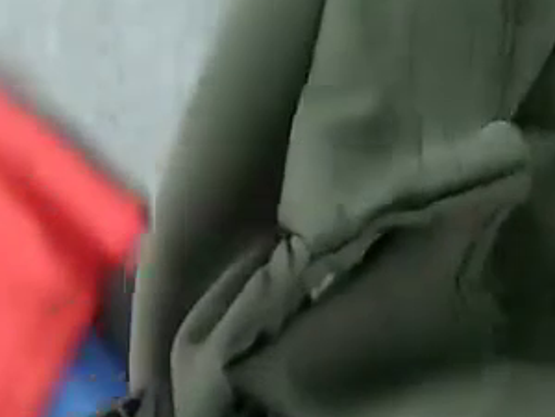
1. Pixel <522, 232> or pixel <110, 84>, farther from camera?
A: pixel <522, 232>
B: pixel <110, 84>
B
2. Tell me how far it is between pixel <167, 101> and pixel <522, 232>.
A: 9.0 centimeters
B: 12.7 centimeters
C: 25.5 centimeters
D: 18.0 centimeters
B
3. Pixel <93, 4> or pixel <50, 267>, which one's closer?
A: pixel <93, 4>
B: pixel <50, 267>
B
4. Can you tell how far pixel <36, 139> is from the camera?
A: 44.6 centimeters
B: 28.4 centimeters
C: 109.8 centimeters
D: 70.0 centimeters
B
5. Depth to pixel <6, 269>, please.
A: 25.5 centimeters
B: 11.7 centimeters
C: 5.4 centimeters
A
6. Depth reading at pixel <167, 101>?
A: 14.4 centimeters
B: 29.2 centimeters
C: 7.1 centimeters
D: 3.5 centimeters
B
